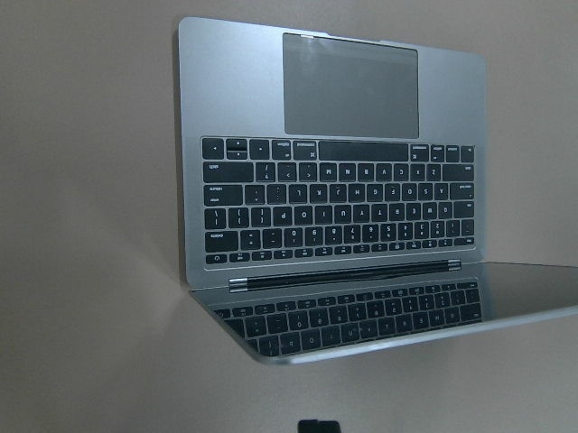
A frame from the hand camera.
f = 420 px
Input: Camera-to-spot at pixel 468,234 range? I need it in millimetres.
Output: 428
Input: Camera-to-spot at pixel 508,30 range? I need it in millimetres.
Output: 450
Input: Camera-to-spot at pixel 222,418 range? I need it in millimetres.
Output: 353
